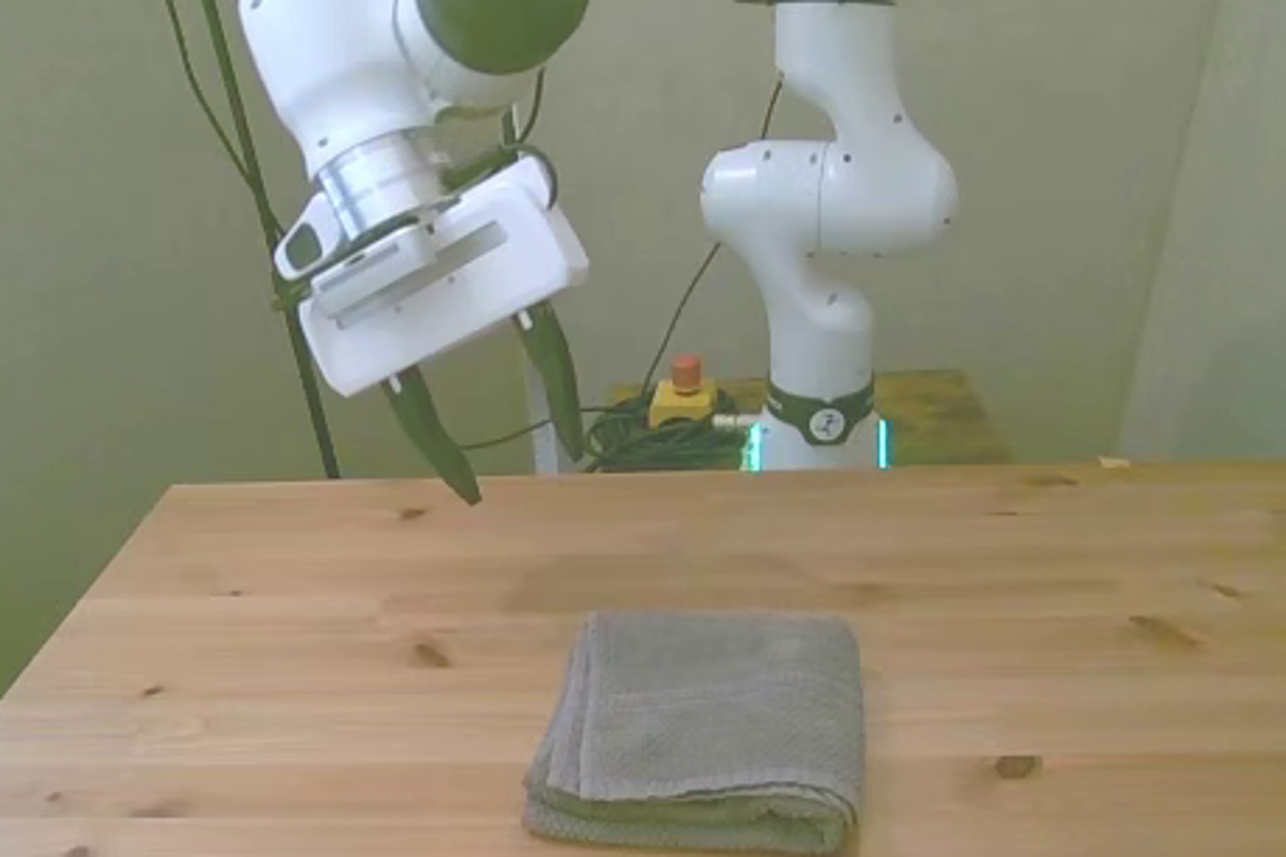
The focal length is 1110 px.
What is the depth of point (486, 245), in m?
0.676
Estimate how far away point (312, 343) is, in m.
0.733
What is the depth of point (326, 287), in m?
0.714
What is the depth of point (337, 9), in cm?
64.7
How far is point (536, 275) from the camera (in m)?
0.668
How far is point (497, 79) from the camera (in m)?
0.672
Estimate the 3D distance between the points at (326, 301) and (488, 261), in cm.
12.4
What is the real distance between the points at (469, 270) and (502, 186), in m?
0.056
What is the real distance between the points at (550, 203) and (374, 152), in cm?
10.7
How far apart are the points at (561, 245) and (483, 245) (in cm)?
5.1
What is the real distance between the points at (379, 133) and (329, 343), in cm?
14.3
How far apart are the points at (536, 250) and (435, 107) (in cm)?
12.7
